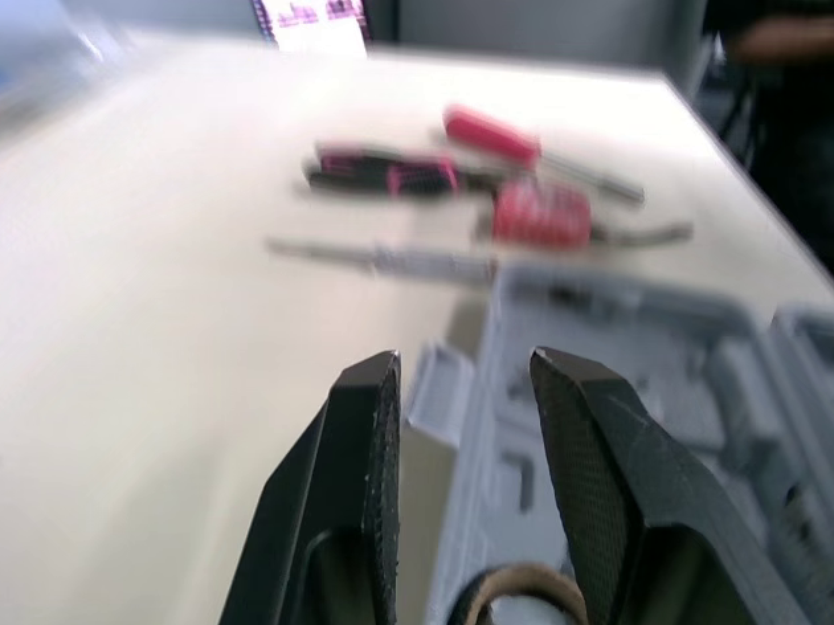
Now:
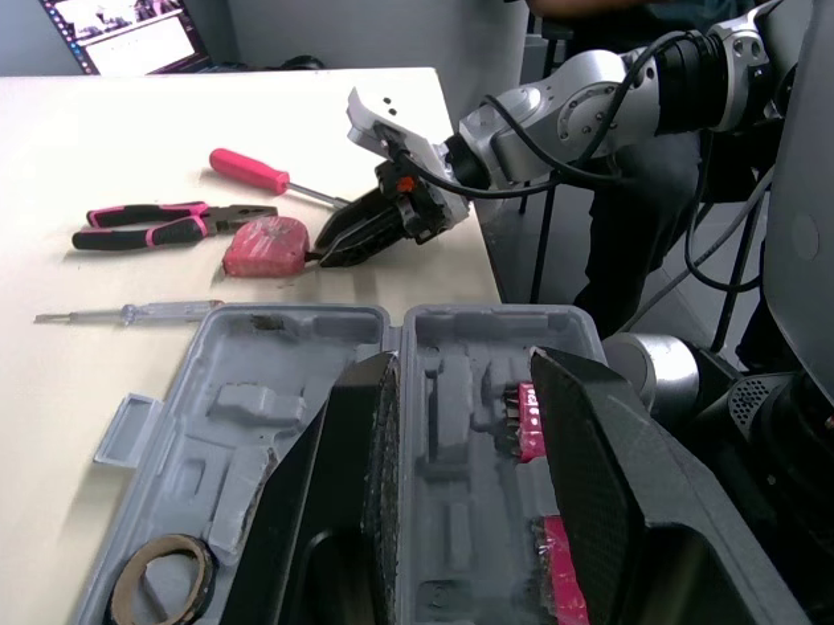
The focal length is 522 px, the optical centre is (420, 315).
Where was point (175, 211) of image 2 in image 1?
[419, 161]
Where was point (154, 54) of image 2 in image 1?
[336, 44]
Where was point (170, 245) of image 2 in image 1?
[414, 196]
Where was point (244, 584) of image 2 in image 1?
on the gripper
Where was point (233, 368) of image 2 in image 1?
[539, 342]
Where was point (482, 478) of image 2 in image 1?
out of view
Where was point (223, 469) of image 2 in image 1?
hidden
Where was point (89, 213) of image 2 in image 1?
[322, 150]
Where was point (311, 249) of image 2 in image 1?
[595, 222]
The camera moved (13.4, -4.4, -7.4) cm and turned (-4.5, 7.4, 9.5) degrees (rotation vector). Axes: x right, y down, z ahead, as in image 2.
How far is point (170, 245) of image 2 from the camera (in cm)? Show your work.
In image 1: (414, 196)
Lens distortion: small
With the camera's turn undone = (414, 196) rotated by (4.5, -7.4, -9.5) degrees = (322, 159)
Parallax in x = 322 - 170 = 152 px
Pixels from centre = 322 - 420 = -98 px
Depth = (focal length · move right - pixels from centre · move ahead) / parallax = (522 · 13.4 - (-98) · (-7.4)) / 152 = (6994.8 - 725.2) / 152 = 6269.6 / 152 = 41.2 cm
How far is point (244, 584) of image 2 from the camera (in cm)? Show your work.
In image 1: it moves with the camera, so can't triangulate
Depth ≈ 5.4 cm
